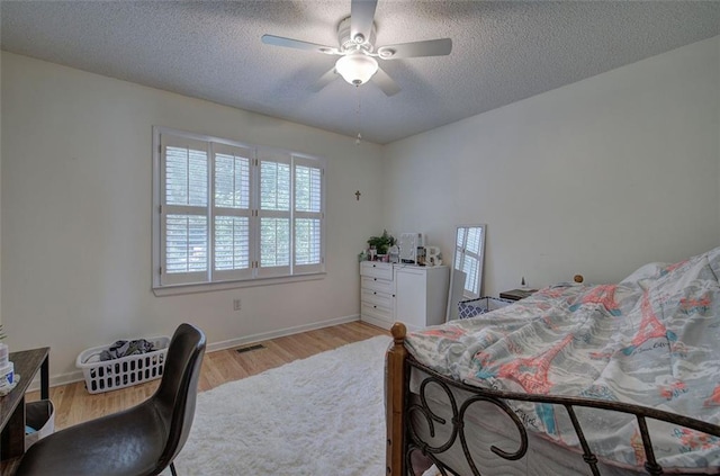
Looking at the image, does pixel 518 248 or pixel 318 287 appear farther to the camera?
pixel 318 287

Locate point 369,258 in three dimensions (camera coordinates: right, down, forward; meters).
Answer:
(0.14, 0.29, 4.48)

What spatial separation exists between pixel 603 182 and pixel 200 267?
12.5 ft

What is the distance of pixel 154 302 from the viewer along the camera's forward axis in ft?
9.82

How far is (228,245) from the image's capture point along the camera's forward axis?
3365mm

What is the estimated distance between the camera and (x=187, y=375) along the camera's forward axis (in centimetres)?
122

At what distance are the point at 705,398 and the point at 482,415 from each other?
591mm

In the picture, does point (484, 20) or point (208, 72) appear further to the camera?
point (208, 72)

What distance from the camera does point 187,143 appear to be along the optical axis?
3096 mm

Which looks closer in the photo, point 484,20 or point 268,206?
point 484,20

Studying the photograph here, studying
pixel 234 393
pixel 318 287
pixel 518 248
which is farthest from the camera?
pixel 318 287

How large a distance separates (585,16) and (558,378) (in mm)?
2169

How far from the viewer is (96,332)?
107 inches

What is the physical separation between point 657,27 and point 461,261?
2450 millimetres

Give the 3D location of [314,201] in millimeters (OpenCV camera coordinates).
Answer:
(-590, -466, 4016)

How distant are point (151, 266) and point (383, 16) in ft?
9.47

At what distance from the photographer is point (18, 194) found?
2404mm

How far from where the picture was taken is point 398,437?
1284mm

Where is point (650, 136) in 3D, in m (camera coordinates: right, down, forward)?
(2.24, -0.78, 2.38)

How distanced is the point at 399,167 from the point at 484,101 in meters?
1.54

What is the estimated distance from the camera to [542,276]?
2.98m

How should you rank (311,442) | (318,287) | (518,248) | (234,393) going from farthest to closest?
(318,287), (518,248), (234,393), (311,442)

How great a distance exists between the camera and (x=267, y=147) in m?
3.61
